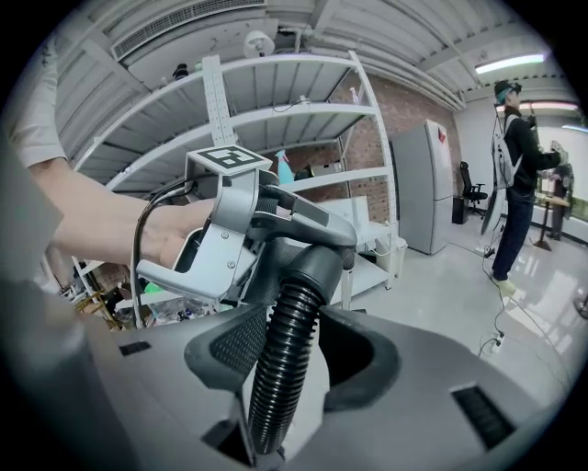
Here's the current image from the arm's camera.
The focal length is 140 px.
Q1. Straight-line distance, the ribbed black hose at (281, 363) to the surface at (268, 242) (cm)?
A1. Roughly 10.8 centimetres.

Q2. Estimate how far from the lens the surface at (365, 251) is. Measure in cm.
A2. 155.5 centimetres, roughly.

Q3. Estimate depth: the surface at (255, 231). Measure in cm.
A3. The depth is 12.5 centimetres.

